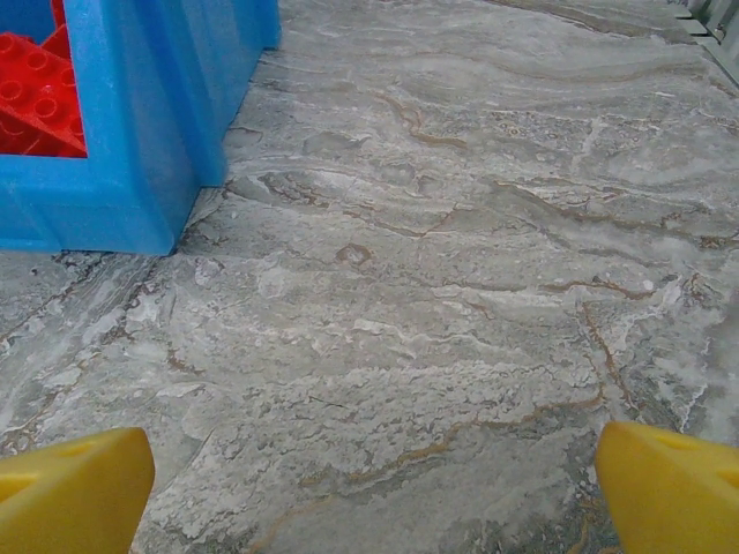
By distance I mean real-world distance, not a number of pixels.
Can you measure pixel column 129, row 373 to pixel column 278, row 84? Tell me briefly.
approx 0.194 m
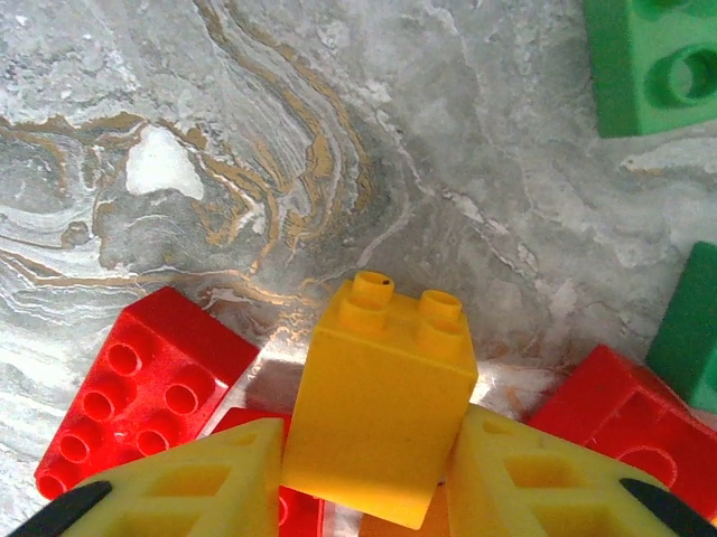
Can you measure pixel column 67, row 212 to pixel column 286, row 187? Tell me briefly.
approx 0.063 m
